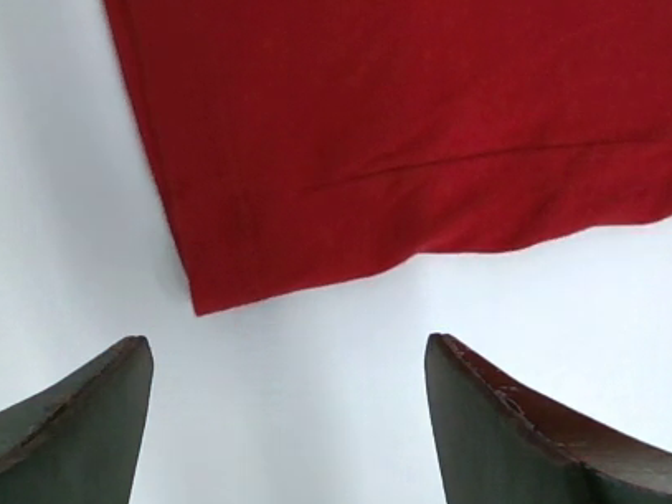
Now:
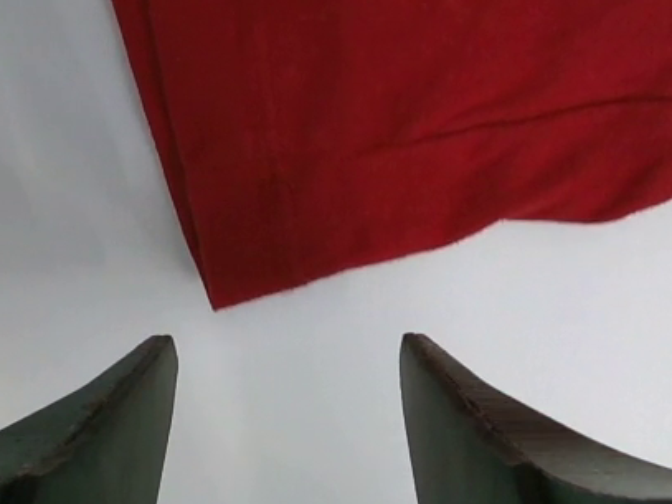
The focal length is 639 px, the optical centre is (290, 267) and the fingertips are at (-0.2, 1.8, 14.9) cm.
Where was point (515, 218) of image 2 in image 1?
[431, 251]
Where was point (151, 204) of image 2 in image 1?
[154, 236]
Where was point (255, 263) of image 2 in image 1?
[225, 280]
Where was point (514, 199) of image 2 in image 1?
[428, 231]
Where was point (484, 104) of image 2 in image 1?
[390, 154]
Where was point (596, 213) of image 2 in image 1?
[504, 243]
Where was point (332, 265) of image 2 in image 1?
[287, 285]
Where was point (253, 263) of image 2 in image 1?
[222, 279]
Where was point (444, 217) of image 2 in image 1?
[374, 246]
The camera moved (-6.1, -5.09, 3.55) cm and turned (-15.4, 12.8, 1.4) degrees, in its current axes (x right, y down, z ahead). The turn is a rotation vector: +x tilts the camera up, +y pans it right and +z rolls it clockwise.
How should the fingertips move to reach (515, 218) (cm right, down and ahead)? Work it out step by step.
Match in image 1: (431, 251)
Lens distortion: small
Corrected for the turn = (431, 251) rotated by (15.4, -12.8, -1.4) degrees = (286, 74)
Disparity in x = 286 - 515 = -229 px
Pixels from centre = 286 - 290 = -4 px
Depth = (focal length × move right - pixels from centre × move ahead) / disparity = (639 × (-6.1) - (-4) × 3.55) / (-229) = (-3897.9 - (-14.2)) / (-229) = -3883.7 / (-229) = 17.0 cm
Right of the camera = (x - centre x) × depth / focal length = (515 - 290) × 17.0 / 639 = 6.0 cm
Down from the camera = (y - centre y) × depth / focal length = (218 - 267) × 17.0 / 639 = -1.3 cm
From the fingertips = (right, down, depth) - fingertips = (6.0, -1.3, 17.0) - (-0.2, 1.8, 14.9) = (6.2, -3.1, 2.1) cm
Between the fingers? no
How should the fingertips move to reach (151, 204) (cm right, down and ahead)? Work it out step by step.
Match in image 1: (154, 236)
Lens distortion: small
Corrected for the turn = (154, 236) rotated by (15.4, -12.8, -1.4) degrees = (-21, 52)
Disparity in x = -21 - 151 = -172 px
Pixels from centre = -21 - 290 = -311 px
Depth = (focal length × move right - pixels from centre × move ahead) / disparity = (639 × (-6.1) - (-311) × 3.55) / (-172) = (-3897.9 - (-1104.05)) / (-172) = -2793.85 / (-172) = 16.2 cm
Right of the camera = (x - centre x) × depth / focal length = (151 - 290) × 16.2 / 639 = -3.5 cm
Down from the camera = (y - centre y) × depth / focal length = (204 - 267) × 16.2 / 639 = -1.6 cm
From the fingertips = (right, down, depth) - fingertips = (-3.5, -1.6, 16.2) - (-0.2, 1.8, 14.9) = (-3.3, -3.4, 1.3) cm
Between the fingers? no
